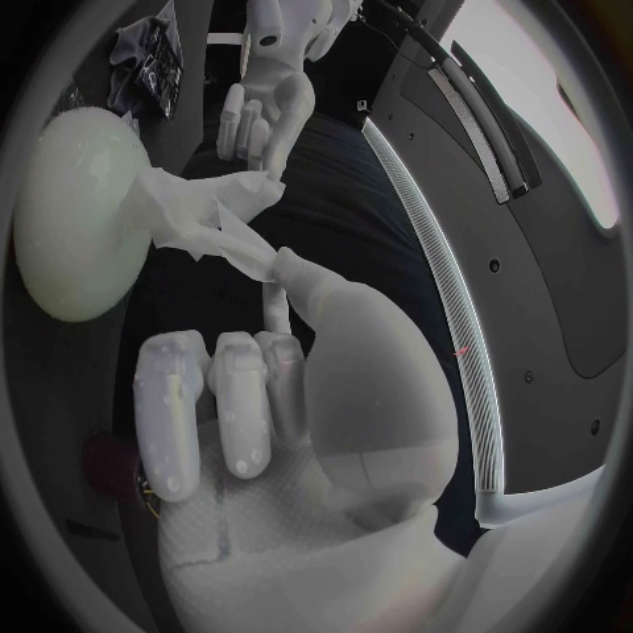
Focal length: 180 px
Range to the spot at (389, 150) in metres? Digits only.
1.629
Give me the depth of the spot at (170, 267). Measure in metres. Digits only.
0.543
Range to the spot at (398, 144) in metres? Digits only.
1.503
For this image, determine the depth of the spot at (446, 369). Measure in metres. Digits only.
0.993
